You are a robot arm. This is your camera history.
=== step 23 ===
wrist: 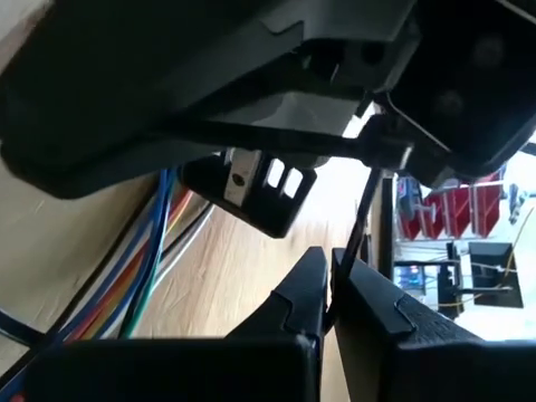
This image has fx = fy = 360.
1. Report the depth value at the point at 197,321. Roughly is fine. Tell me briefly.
17 cm from the camera.
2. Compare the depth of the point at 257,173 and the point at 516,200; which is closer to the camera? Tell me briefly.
Closer: the point at 257,173
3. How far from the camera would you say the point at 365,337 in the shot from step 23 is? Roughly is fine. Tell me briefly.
Around 7 cm.
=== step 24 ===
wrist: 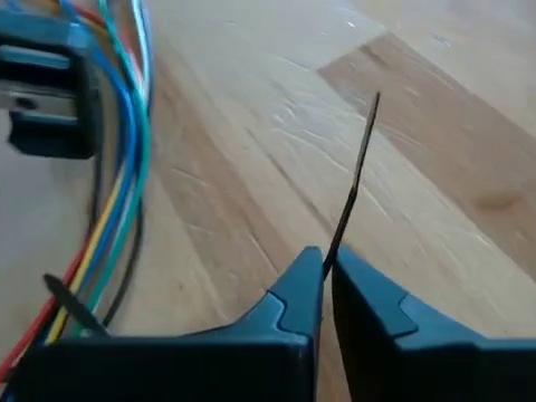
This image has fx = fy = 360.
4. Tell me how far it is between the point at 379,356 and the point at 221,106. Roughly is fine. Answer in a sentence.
The distance is about 14 cm.
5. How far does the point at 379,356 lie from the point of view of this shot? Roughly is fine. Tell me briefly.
6 cm, roughly.
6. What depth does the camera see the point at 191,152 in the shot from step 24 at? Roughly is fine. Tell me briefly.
Looks like 16 cm.
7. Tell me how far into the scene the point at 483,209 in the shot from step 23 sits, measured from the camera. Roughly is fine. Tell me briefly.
345 cm.
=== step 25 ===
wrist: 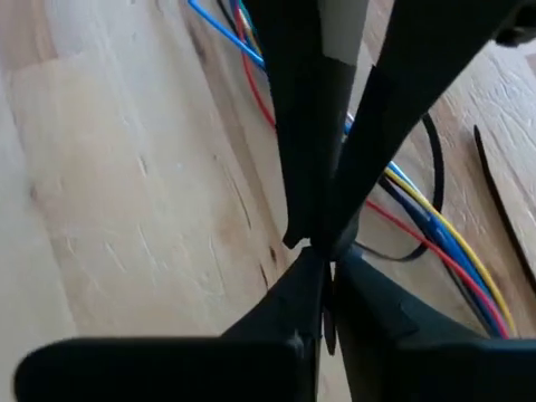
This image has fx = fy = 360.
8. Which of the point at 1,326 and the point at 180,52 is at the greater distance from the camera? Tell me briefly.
The point at 180,52, I'd say.
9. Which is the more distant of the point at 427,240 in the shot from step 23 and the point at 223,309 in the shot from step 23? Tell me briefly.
Probably the point at 427,240 in the shot from step 23.
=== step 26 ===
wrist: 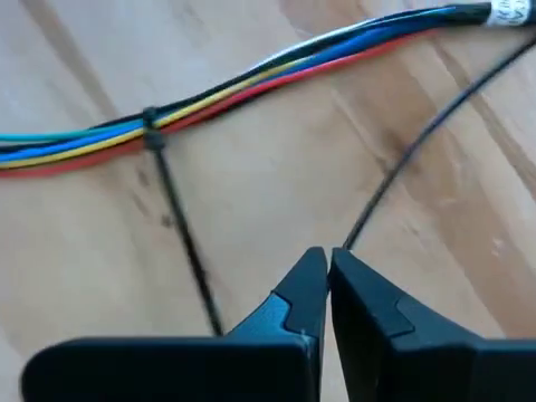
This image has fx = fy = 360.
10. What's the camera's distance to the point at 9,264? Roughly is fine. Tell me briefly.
About 16 cm.
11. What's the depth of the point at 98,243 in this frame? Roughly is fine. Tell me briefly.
Looks like 16 cm.
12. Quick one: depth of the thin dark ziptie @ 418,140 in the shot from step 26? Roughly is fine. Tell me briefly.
15 cm or so.
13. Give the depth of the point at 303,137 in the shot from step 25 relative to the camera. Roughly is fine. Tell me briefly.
Approximately 9 cm.
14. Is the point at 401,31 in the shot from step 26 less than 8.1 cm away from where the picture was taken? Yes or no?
No.
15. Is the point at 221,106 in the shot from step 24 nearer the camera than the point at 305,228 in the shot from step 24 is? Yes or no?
No.
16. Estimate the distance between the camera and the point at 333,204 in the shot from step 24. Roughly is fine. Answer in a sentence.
I'd estimate 14 cm.
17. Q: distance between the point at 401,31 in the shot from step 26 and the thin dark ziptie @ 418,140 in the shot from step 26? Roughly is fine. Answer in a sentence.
That's roughly 5 cm.
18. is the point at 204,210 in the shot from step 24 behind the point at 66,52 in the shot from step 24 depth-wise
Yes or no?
Yes.
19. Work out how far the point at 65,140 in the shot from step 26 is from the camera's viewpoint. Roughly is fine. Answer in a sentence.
The depth is 16 cm.
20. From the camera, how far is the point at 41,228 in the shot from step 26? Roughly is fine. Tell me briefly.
Estimated at 16 cm.
